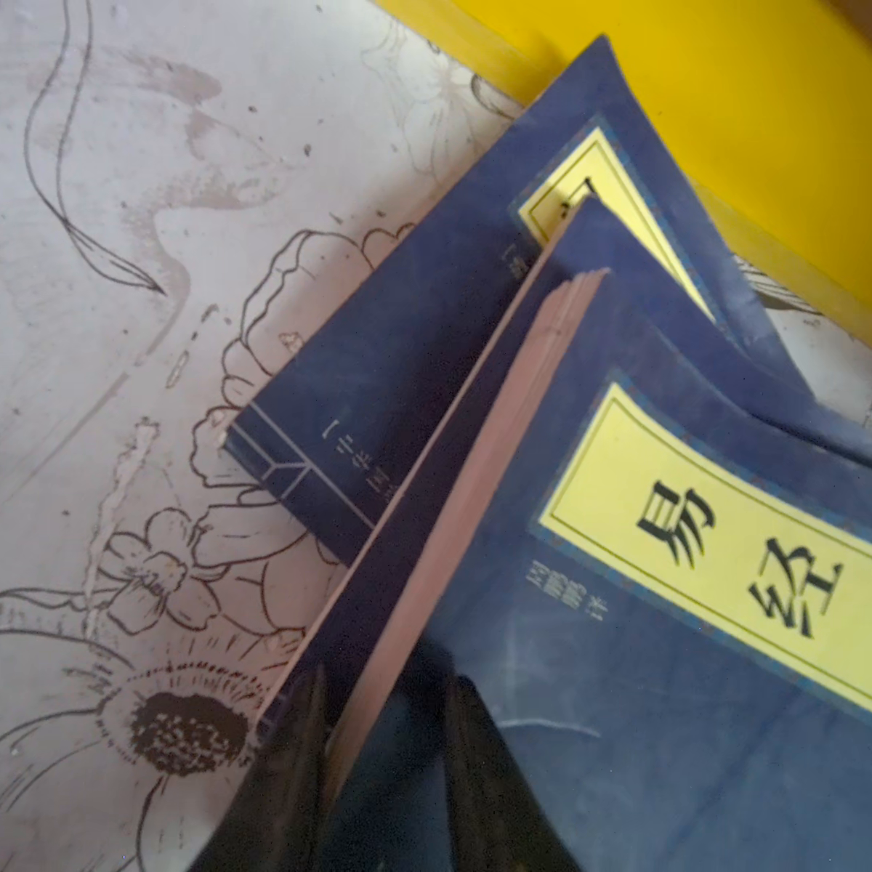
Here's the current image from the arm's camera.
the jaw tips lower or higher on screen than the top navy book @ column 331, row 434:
lower
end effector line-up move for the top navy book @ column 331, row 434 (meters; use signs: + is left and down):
(+0.010, -0.038)
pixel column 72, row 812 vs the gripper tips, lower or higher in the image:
lower
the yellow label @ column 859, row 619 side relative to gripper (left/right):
right
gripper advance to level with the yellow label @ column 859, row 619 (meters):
0.024
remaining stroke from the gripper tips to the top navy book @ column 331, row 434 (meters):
0.034
